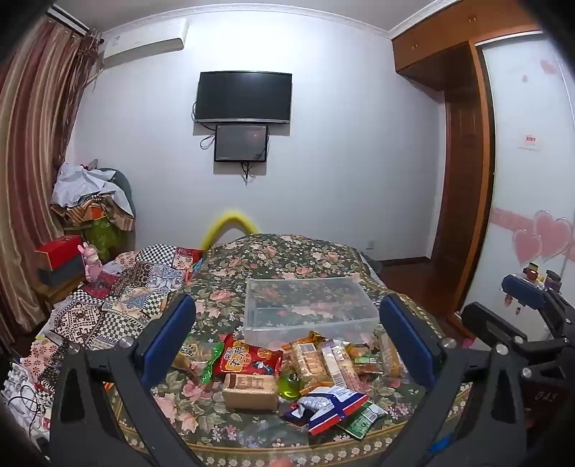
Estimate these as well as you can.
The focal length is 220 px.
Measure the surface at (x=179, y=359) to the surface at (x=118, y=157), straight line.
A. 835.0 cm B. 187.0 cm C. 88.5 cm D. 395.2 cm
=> B
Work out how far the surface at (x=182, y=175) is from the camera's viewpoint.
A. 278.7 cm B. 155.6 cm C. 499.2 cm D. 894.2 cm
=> B
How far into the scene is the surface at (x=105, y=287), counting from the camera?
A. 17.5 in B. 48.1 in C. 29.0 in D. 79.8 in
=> C
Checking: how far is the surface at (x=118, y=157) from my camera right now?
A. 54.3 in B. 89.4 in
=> A
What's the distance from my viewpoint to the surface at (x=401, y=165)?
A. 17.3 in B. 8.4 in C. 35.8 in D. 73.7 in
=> D
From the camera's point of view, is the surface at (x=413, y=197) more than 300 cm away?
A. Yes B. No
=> B
